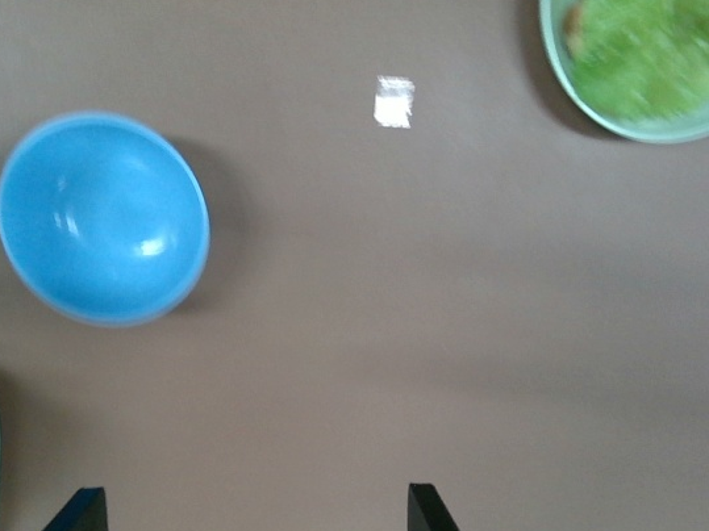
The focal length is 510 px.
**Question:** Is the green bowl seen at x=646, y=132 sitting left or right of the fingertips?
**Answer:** That's right.

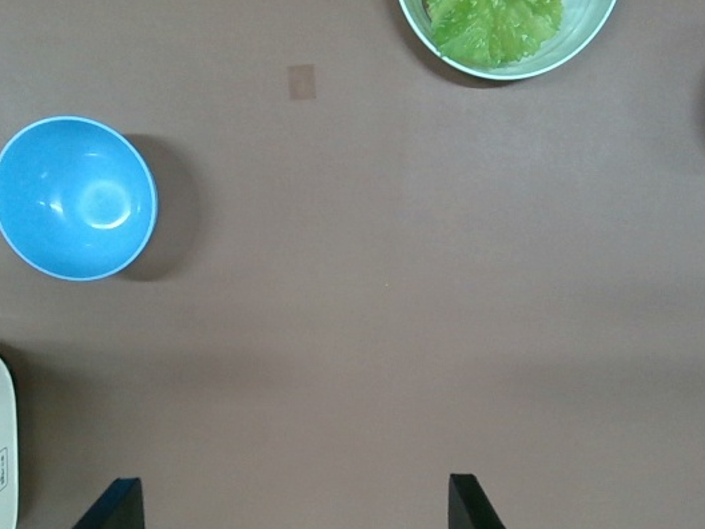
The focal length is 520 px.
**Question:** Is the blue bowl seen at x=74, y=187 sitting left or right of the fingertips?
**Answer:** That's left.

